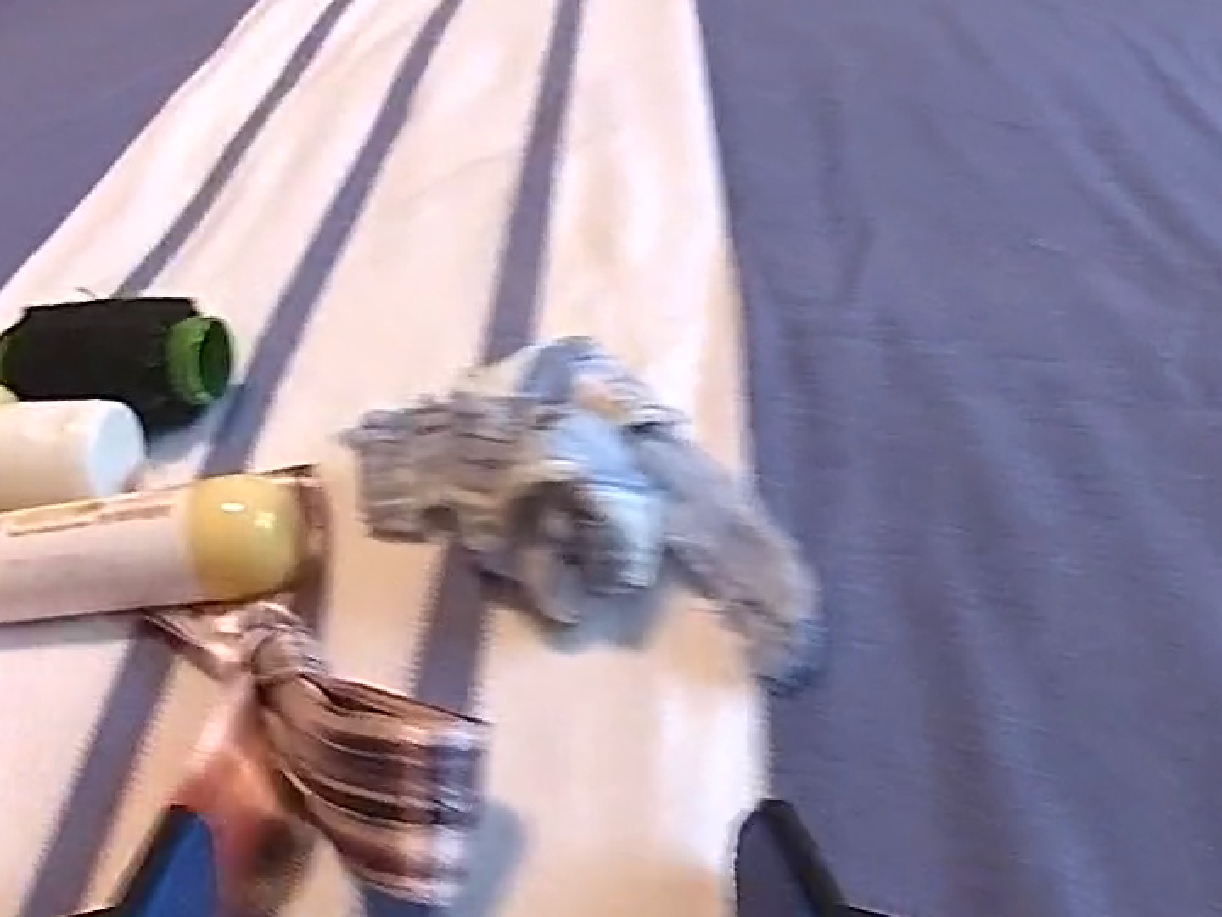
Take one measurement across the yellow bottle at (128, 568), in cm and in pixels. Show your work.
Physical size ≈ 1.9 cm
Edges: (122, 497), (132, 609)
Size in pixels = √((132 − 122)² + (609 − 497)²) = 112 px
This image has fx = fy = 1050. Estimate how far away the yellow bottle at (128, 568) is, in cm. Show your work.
Depth = focal length × physical size ÷ size in pixels = 1050 × 1.9 ÷ 112 = 17.8 cm
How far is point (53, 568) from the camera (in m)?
0.172
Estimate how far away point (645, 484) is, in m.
0.151
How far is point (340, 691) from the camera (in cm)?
13.8
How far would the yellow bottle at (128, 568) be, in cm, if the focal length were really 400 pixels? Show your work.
Depth = focal length × physical size ÷ size in pixels = 400 × 1.9 ÷ 112 = 6.8 cm
